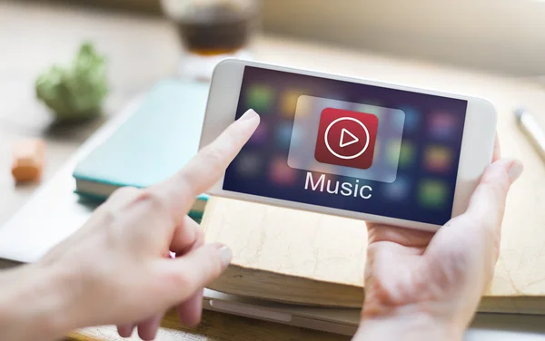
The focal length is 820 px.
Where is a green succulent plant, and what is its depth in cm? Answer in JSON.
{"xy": [75, 85], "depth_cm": 56.2}
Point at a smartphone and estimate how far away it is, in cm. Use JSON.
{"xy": [351, 144], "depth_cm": 41.9}
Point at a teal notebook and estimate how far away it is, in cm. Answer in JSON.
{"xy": [149, 143], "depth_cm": 50.8}
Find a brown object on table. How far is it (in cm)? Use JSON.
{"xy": [28, 160], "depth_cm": 51.8}
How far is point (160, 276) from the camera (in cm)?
35.2
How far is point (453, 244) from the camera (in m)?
0.385
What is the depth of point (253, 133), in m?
0.422
